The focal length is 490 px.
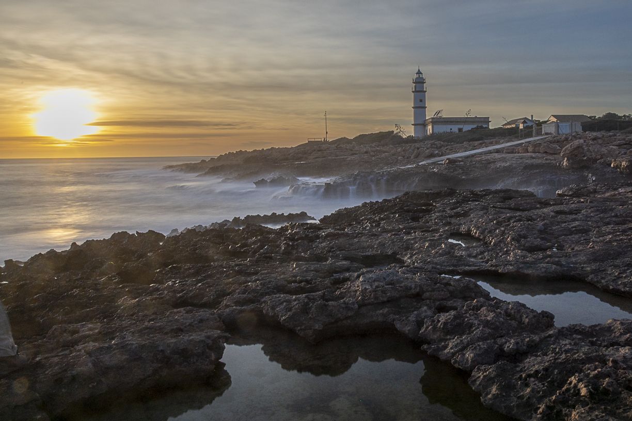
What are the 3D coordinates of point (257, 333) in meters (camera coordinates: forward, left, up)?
(4.83, 0.58, -1.22)

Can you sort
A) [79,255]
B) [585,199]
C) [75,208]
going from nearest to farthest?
[79,255], [585,199], [75,208]

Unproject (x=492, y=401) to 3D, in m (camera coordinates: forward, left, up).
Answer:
(3.42, -1.24, -1.34)

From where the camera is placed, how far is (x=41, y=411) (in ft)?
11.3

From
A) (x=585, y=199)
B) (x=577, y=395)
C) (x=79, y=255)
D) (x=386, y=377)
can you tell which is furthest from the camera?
(x=585, y=199)

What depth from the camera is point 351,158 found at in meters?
30.4

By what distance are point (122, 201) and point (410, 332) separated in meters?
26.4

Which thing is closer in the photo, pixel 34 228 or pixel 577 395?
pixel 577 395

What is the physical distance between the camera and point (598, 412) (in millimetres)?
3010

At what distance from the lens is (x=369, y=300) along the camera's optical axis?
192 inches

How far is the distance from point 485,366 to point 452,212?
6.11 metres

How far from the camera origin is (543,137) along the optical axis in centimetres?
2728

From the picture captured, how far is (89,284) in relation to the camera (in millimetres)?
5977

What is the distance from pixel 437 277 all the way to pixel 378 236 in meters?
2.90

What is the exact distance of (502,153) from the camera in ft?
67.4

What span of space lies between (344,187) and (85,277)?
1365cm

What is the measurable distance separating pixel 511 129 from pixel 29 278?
44278 millimetres

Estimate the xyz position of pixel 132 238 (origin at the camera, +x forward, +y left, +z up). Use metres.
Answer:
(8.58, 3.24, -0.49)

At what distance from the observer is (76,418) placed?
3512mm

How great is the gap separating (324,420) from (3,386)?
7.71 ft

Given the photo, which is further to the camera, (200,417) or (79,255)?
(79,255)

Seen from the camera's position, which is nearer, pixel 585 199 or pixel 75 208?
pixel 585 199

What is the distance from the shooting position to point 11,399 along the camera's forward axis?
11.3ft
